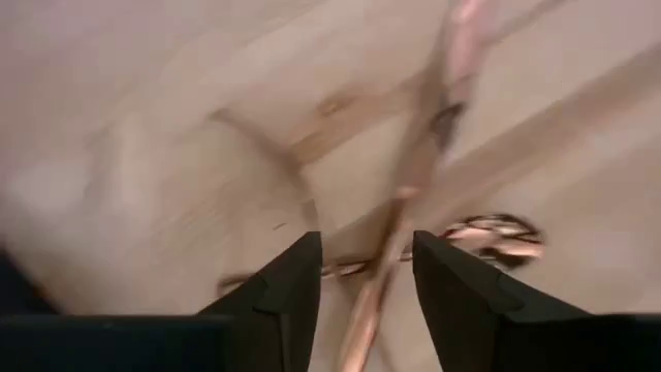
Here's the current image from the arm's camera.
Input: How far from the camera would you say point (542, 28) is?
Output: 16 centimetres.
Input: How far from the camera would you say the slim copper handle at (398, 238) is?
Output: 17 centimetres.
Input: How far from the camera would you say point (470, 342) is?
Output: 7 centimetres.
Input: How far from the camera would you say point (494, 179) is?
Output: 17 centimetres.
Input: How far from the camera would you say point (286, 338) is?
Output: 7 centimetres.
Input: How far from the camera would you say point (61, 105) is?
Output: 13 centimetres.
